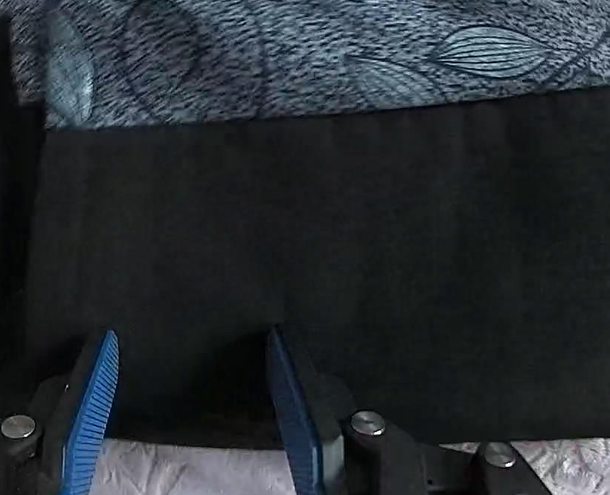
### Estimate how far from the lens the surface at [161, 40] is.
0.127 m

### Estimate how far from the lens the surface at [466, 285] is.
0.130 m

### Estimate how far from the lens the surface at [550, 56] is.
0.130 m

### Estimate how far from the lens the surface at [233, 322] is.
0.128 m

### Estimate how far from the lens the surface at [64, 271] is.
0.122 m

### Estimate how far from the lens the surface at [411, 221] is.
0.131 m

